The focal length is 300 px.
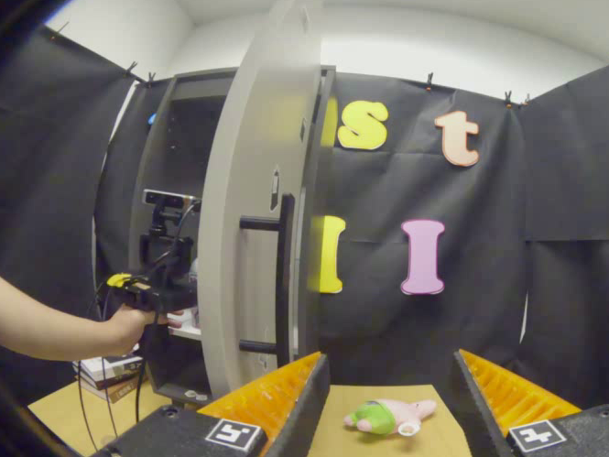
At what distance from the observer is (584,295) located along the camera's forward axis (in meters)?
0.466

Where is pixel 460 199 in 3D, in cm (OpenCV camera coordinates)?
(45.8, -10.5, 78.7)

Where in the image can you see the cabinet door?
(258,207)

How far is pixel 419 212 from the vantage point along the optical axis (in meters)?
0.817

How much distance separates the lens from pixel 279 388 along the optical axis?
4.30 inches

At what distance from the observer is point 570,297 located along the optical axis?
1.693 feet

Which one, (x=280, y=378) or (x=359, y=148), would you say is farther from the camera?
(x=359, y=148)

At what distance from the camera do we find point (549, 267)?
2.012 feet

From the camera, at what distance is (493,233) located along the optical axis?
754 mm

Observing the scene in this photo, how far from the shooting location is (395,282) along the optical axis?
2.633 ft

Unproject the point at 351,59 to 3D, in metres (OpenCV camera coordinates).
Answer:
(0.131, -0.774, 0.997)

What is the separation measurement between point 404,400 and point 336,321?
32.6cm

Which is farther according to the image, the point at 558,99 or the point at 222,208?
the point at 558,99

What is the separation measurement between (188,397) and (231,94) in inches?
22.97

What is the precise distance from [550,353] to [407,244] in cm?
58.1

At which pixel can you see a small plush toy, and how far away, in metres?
(388, 415), 0.457 metres

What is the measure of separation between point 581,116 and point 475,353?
883 mm

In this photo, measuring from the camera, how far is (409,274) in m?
0.793

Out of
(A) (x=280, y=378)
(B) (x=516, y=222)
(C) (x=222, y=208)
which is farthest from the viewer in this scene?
(B) (x=516, y=222)
